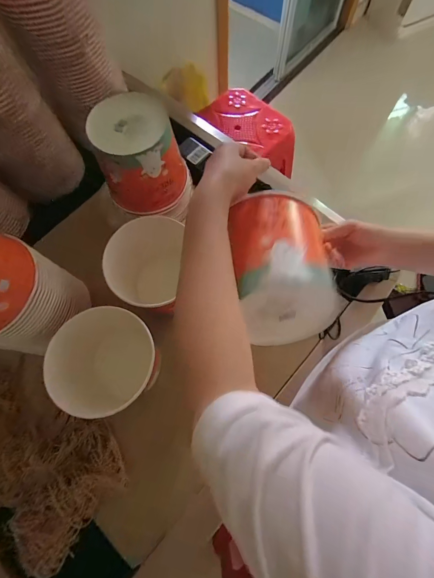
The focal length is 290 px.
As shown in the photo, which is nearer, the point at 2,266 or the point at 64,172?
the point at 2,266

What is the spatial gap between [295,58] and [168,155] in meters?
2.056

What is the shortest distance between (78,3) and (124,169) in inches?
11.75

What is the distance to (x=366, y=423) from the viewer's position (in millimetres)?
228

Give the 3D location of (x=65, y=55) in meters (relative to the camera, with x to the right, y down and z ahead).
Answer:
(-0.277, -0.428, 0.531)

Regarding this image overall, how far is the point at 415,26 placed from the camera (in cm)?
189.2

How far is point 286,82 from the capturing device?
183.2cm

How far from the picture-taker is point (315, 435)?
0.584 feet

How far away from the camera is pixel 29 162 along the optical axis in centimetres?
59.6

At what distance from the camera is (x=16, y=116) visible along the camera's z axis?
525mm

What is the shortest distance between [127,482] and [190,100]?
1.214m

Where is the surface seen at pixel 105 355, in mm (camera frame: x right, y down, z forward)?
(-181, 107, 471)

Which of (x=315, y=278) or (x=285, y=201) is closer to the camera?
(x=315, y=278)

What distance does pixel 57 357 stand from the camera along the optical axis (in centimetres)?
42.3

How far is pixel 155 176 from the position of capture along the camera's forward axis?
49.1 cm

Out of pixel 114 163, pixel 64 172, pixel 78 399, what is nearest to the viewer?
pixel 78 399

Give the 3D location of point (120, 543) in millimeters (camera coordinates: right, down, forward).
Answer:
(-157, 414, 471)

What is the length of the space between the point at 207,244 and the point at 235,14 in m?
2.568

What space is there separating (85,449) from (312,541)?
1.566 feet

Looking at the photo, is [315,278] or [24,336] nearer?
[315,278]

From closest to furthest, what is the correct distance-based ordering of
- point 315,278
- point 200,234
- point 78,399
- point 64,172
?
point 315,278 → point 200,234 → point 78,399 → point 64,172

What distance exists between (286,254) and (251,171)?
0.343 feet

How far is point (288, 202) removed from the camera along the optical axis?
1.147 feet
